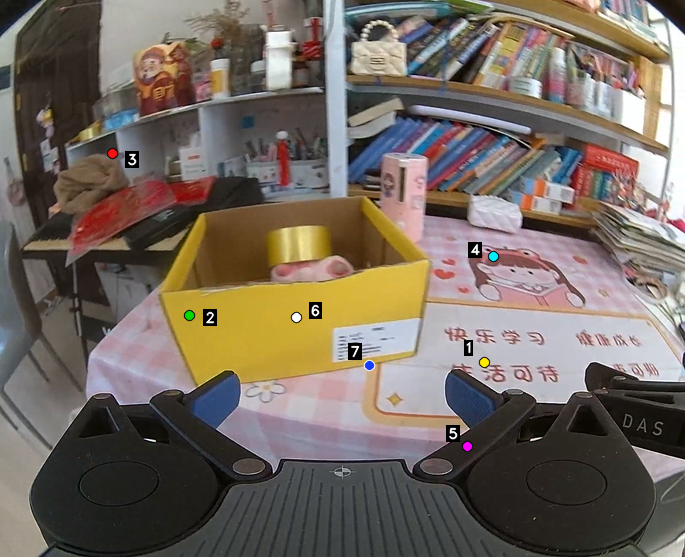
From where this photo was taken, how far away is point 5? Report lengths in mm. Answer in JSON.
{"value_mm": 66}
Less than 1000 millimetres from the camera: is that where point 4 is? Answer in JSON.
{"value": true}
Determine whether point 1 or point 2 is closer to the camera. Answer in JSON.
{"value": "point 2"}
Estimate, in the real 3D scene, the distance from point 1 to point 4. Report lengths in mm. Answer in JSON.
{"value_mm": 300}
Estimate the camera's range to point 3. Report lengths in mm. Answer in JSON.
{"value_mm": 949}
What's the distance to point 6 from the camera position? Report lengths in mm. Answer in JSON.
{"value_mm": 279}
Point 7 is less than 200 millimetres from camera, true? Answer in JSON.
{"value": false}
